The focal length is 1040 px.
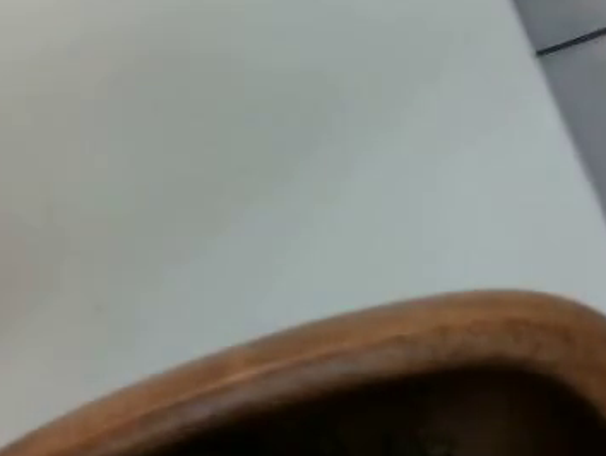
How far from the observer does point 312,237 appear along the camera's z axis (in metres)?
0.408

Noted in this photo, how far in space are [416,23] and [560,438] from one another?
325 mm

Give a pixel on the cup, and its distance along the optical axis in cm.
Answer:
[324,350], 12.8 cm

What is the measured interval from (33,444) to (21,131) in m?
0.237

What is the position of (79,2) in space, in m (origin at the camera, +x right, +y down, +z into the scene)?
(-0.078, -0.079, 0.370)

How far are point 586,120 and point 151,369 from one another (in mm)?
251

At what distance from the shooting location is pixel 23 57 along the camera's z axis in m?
0.358

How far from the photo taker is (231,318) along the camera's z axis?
388mm

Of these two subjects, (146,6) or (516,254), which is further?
(516,254)

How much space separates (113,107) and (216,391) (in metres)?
0.258

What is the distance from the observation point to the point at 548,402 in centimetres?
13.4

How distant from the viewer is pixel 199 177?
38.6cm

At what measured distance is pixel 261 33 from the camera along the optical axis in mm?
405

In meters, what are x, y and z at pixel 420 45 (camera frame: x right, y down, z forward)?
(0.049, -0.076, 0.442)

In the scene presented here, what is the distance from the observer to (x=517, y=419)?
0.139 meters

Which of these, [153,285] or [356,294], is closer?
[153,285]

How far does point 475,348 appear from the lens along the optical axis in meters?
0.126
